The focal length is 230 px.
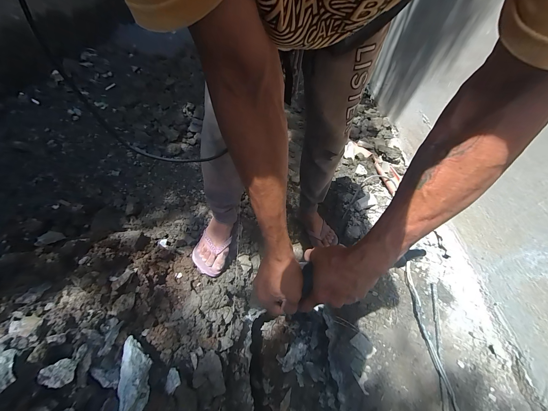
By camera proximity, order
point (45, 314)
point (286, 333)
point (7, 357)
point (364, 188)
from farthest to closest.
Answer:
point (364, 188) → point (286, 333) → point (45, 314) → point (7, 357)

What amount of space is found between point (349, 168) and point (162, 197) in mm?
805

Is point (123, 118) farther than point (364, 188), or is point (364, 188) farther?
point (123, 118)

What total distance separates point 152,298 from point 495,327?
2.923 ft

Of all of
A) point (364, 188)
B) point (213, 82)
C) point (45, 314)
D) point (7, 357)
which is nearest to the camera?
point (213, 82)

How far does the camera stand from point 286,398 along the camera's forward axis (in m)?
0.757

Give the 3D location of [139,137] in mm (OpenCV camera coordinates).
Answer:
(-590, -297, 1015)

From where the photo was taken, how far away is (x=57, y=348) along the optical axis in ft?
1.281

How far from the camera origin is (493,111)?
192mm

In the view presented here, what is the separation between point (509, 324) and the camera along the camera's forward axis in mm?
598

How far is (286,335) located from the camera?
85.2 centimetres

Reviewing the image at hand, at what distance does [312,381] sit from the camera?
78.2 cm

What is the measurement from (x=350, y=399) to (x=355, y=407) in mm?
19

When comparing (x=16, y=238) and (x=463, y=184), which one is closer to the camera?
(x=463, y=184)

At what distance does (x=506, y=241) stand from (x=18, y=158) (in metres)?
1.641

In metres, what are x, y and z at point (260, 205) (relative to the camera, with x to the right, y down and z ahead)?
(-0.017, 0.000, 0.289)

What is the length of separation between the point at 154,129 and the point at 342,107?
2.904ft

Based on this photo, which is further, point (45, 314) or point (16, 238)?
point (16, 238)

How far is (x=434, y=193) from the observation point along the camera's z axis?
0.233 metres

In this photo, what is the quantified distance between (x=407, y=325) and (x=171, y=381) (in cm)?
61.9

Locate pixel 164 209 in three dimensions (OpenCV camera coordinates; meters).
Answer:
(-0.394, 0.013, 0.828)

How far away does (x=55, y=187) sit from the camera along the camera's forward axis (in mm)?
839

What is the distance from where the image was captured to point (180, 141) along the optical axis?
1.055m
